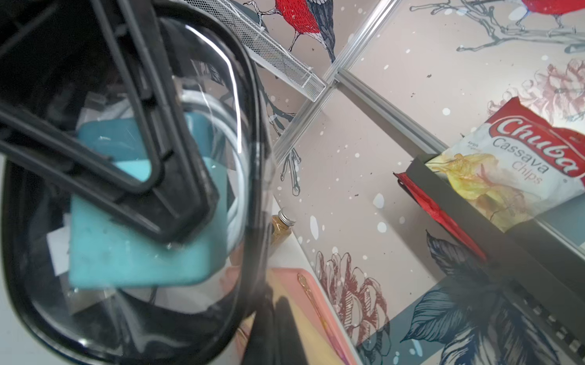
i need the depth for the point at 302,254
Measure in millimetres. Relative to the camera, the point at 302,254 sits at a depth of 747 mm.
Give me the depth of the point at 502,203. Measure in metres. From the viewpoint of this photo, the point at 502,203 is 0.425 m away.
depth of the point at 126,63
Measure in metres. The point at 126,63 lies at roughly 0.060 m from the camera.
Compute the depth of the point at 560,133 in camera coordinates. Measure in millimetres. Seen from the camera, the point at 560,133 lies at a depth of 460 mm.
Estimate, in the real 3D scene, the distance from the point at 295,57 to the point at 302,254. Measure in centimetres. distance from the point at 295,57 to the point at 302,254 is roughly 51.7 cm
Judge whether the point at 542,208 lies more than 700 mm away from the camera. nope
